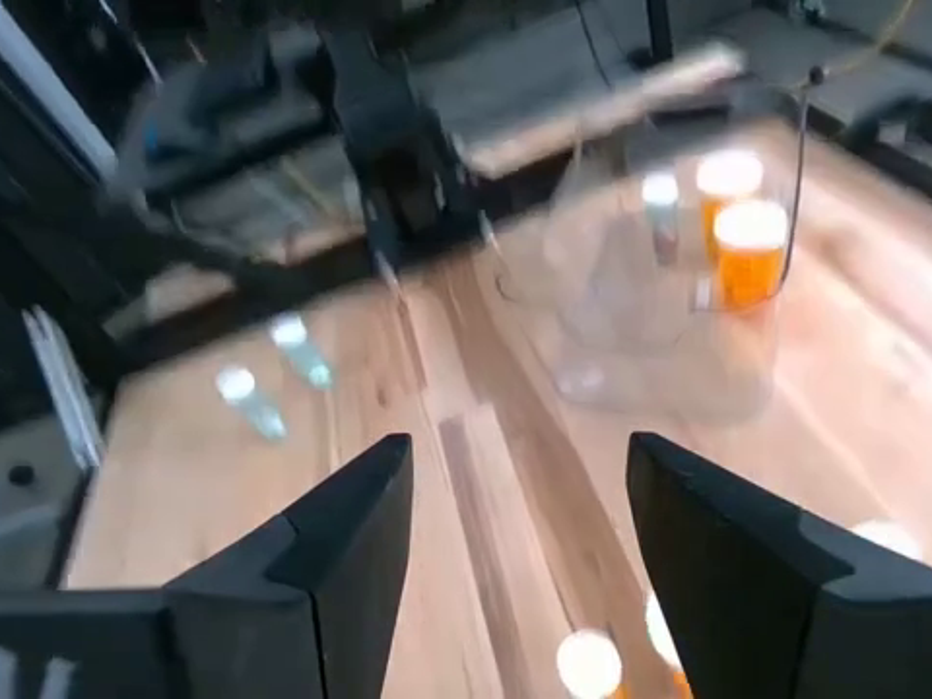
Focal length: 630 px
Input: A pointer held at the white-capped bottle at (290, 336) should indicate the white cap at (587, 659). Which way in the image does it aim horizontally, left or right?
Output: Right
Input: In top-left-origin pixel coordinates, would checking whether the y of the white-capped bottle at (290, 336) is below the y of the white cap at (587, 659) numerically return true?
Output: Yes
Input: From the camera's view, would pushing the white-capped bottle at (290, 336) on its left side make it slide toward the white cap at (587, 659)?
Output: Yes
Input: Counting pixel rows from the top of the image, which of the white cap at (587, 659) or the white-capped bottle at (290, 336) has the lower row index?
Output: The white-capped bottle
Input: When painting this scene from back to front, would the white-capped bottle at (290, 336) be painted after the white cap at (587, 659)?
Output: No
